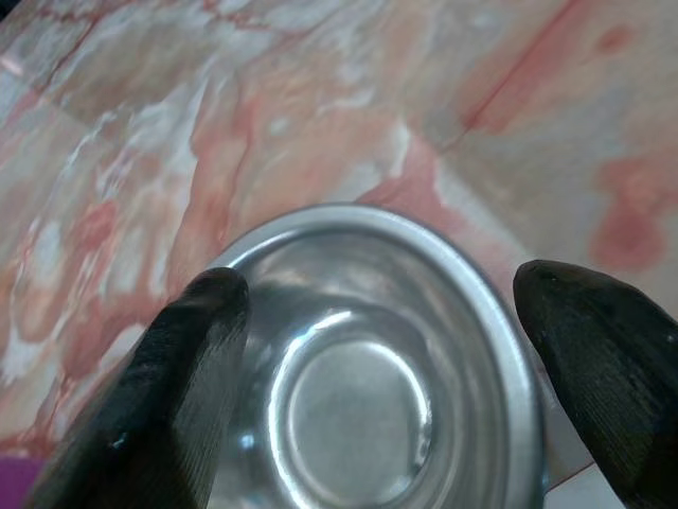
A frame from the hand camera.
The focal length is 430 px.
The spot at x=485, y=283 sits 0.103 m from the camera.
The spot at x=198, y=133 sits 0.264 m from the camera.
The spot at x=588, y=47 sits 0.164 m from the camera.
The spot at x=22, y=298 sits 0.282 m from the camera.
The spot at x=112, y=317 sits 0.231 m from the camera.
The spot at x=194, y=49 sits 0.313 m from the camera.
